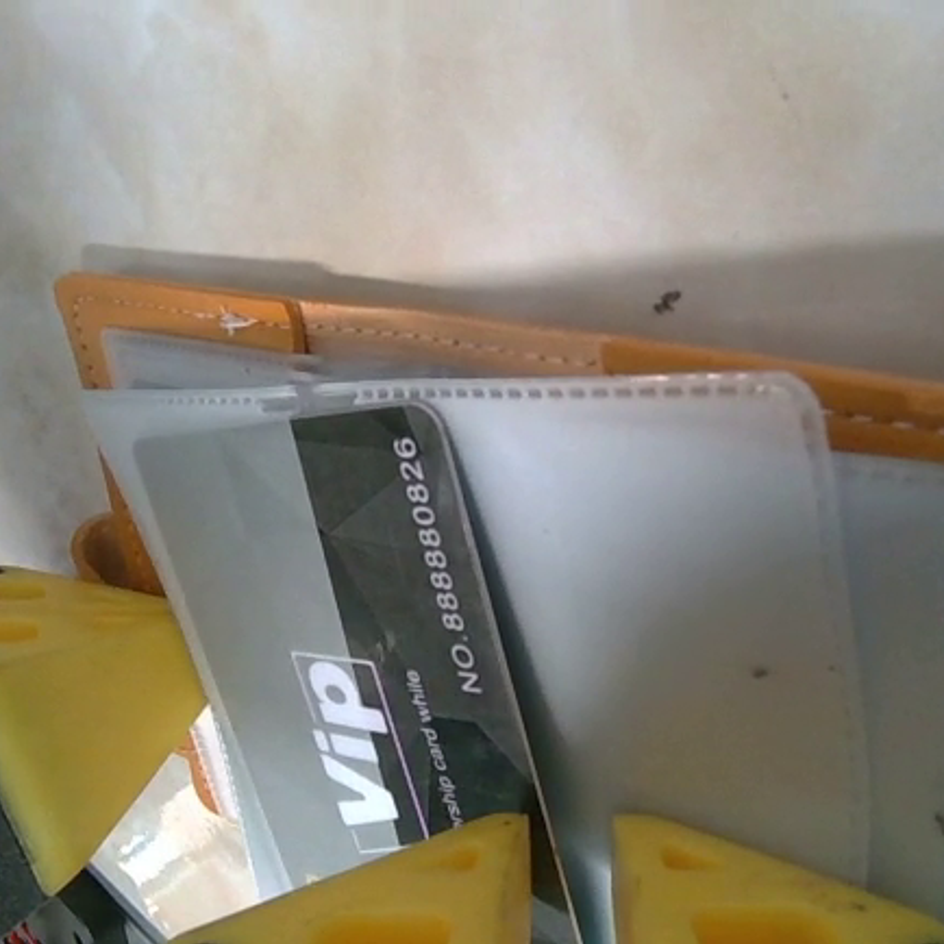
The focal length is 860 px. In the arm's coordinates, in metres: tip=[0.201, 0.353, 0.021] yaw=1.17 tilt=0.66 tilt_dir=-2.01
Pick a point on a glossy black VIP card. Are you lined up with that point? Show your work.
Glossy black VIP card: at (383, 653)
Going straight down, the gripper lands at: (579, 849)
Gap right in the picture ≈ -0.025 m
Gap up in the picture ≈ 0.018 m
Picture right, in the arm's axes = (cos(yaw), sin(yaw)) = (cos(1.17), sin(1.17)) = (0.390, 0.921)
Picture up, in the arm's axes = (-sin(yaw), cos(yaw)) = (-0.921, 0.390)
Move = gap right * picture right + gap up * picture up = -0.025 * (0.390, 0.921) + 0.018 * (-0.921, 0.390) = (-0.026, -0.016) m
Goal = tip + move = (0.201, 0.353) + (-0.026, -0.016) = (0.175, 0.337) m
Length of the move = sqrt((-0.026)^2 + (-0.016)^2) = 0.031 m
Lined up (within 0.02 m)? 0.031 >= 0.02, so no
